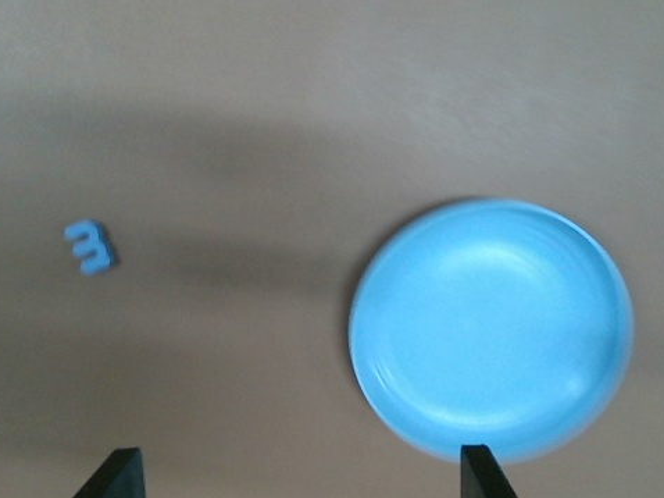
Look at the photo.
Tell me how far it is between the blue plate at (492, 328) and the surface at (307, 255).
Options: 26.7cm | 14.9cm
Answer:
14.9cm
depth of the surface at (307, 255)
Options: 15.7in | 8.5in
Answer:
15.7in
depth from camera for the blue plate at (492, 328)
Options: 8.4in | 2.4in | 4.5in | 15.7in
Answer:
15.7in
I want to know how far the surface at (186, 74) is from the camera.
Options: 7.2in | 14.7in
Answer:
14.7in
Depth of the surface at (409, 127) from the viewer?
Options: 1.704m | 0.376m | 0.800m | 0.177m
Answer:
0.376m
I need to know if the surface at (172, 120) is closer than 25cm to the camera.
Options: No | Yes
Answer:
No
